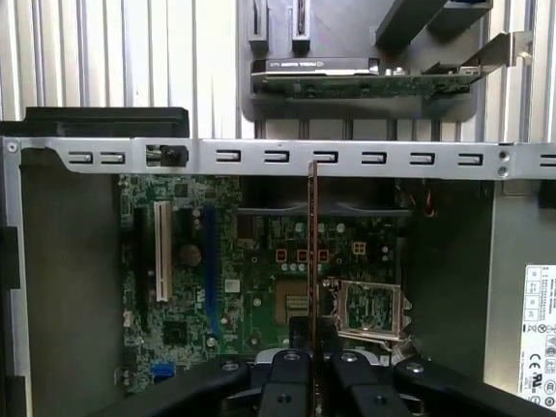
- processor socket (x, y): column 289, row 296
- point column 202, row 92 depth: 34 centimeters
